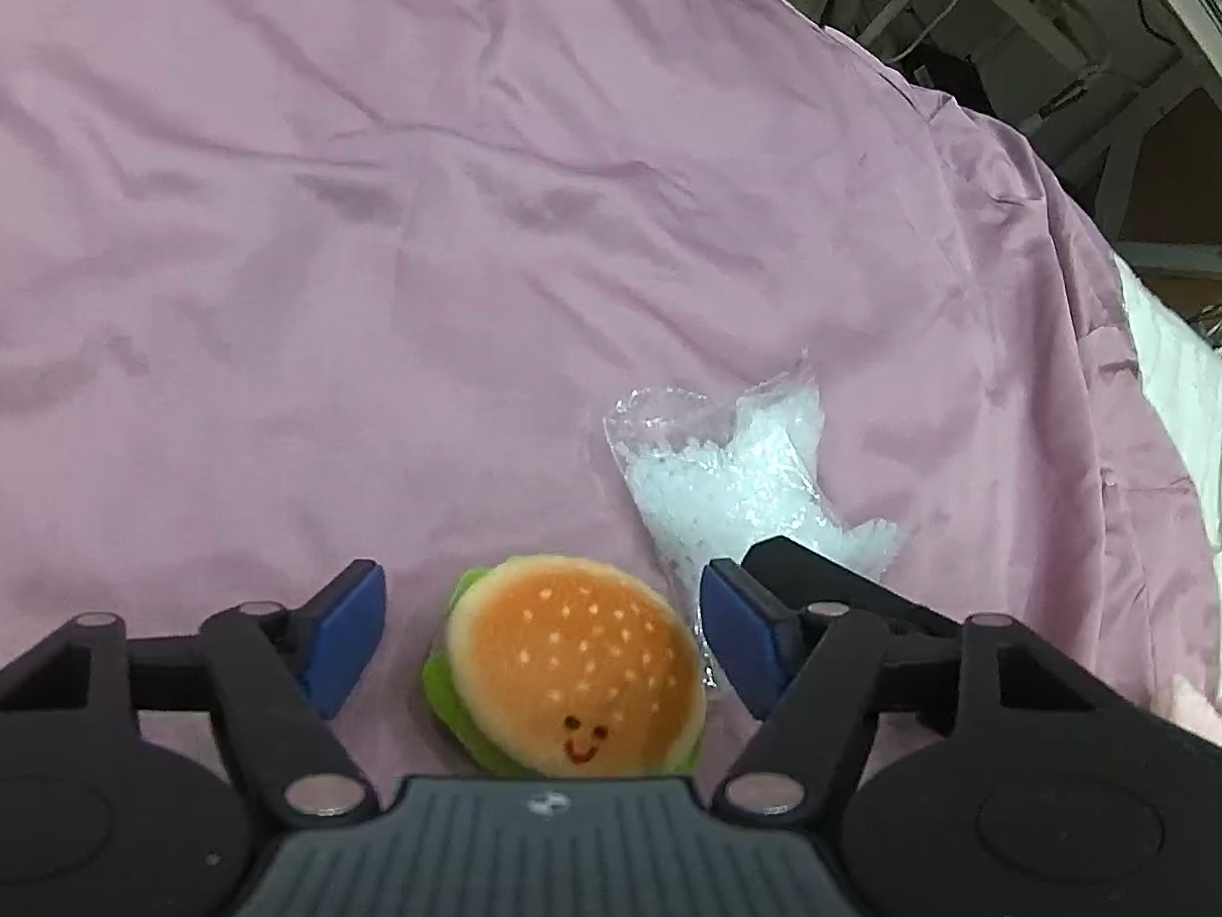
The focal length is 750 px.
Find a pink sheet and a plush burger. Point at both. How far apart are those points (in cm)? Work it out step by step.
Pink sheet: at (253, 176), depth ≈ 19.9 cm
Plush burger: at (573, 666), depth ≈ 12.6 cm
Offset across the image ≈ 14.2 cm
Depth offset = 19.9 − 12.6 = 7.3 cm
Total distance = √(offset across the image² + depth offset²) = √(14.2² + 7.3²) = 16.0 cm
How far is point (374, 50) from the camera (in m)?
0.239
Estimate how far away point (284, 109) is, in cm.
21.3
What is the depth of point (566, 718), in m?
0.121
